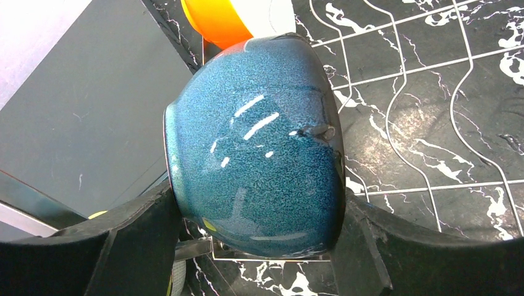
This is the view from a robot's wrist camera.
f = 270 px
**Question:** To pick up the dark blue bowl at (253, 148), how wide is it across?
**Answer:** Approximately 6.8 centimetres.

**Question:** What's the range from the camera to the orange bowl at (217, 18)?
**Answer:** Approximately 17.6 centimetres.

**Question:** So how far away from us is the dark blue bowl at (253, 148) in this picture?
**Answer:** Approximately 9.4 centimetres.

